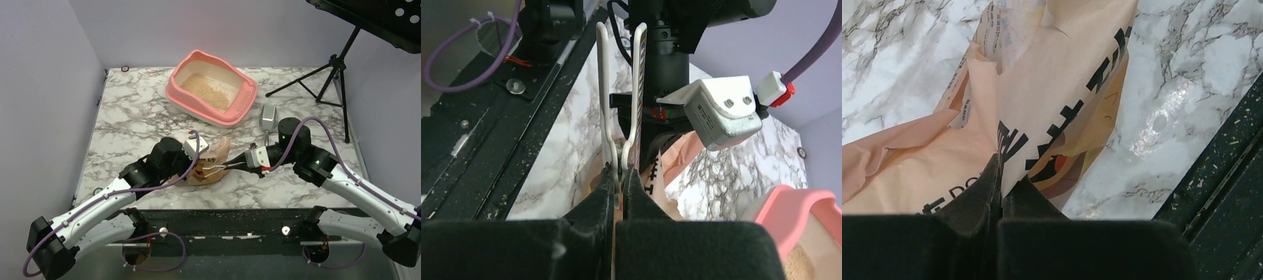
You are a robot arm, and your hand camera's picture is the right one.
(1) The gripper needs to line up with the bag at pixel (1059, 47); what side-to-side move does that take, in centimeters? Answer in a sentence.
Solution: Centering the tool tip on the bag at pixel (1059, 47) calls for a sideways translation of 1.9 centimeters to the right.
